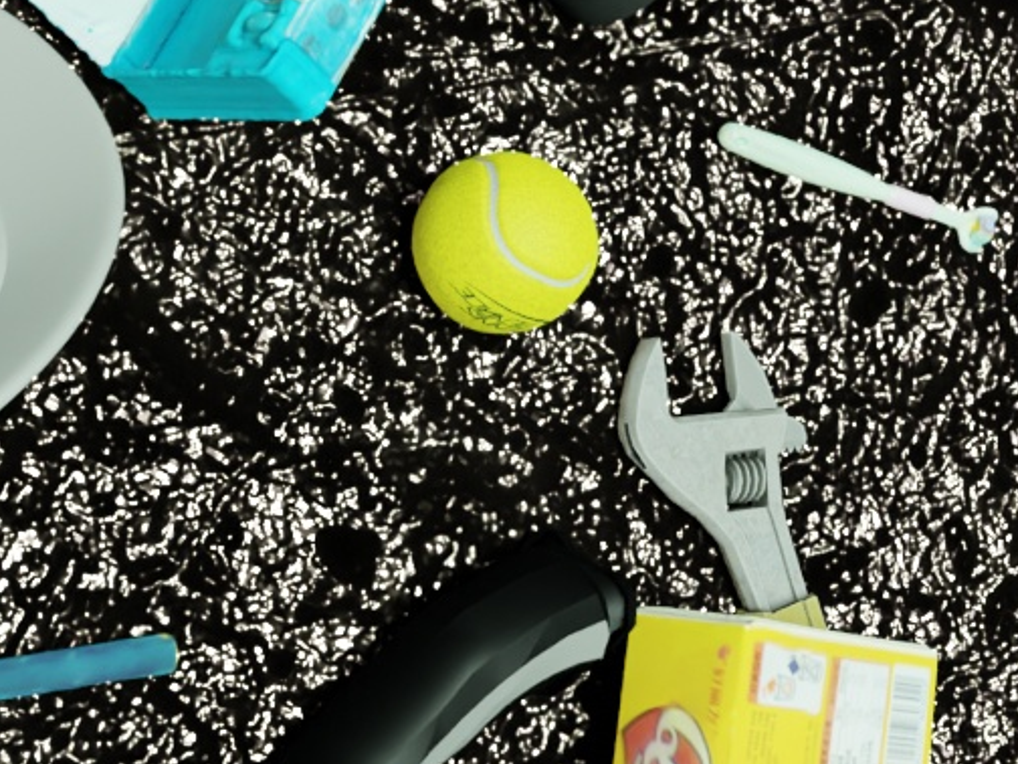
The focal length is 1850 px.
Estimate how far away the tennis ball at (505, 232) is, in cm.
66.7
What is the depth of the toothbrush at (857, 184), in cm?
79.5
